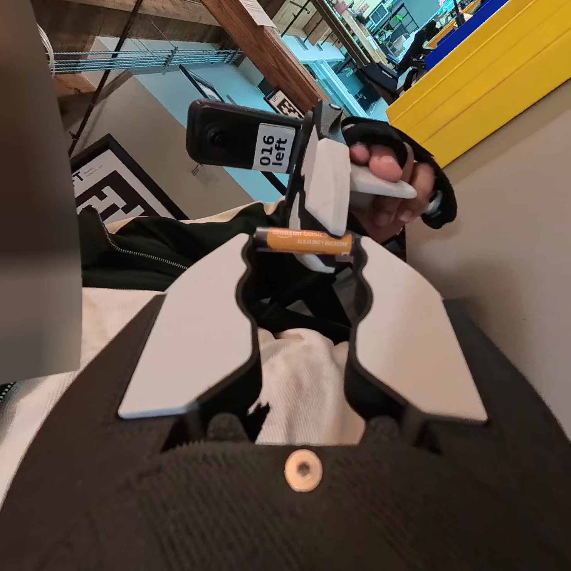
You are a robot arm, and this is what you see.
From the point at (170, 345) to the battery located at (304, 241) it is 70 mm.
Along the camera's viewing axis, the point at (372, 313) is 88 mm out.
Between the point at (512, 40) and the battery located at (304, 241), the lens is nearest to the battery located at (304, 241).
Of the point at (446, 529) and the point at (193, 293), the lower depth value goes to the point at (446, 529).
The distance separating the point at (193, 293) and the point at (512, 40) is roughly 465 mm.
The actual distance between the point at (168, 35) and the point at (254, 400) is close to 5769 mm.
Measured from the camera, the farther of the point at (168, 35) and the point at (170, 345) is the point at (168, 35).
